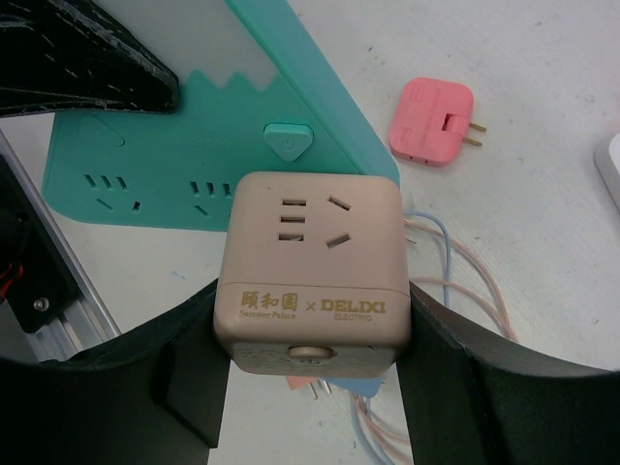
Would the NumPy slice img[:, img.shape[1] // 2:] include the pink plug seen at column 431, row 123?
Yes.

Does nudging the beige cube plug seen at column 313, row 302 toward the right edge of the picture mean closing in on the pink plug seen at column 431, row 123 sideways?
Yes.

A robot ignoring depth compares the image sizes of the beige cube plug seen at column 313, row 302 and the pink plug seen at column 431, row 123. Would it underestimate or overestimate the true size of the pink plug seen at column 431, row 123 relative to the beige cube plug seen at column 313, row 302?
Underestimate.

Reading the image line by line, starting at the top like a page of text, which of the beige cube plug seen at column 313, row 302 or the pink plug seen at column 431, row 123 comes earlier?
The pink plug.

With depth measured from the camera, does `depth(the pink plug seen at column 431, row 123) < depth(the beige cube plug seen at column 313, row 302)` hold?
No.

